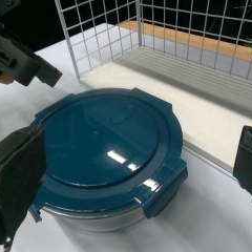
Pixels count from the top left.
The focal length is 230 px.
camera depth of the box at 107,144 - 190 mm
distance from camera to point 172,72 - 369 mm
distance from the box at 107,144 to point 250,227 - 142 mm
Euclidean distance point 58,92 to point 28,80 - 196 mm
distance from point 172,72 to point 172,39 - 148 mm
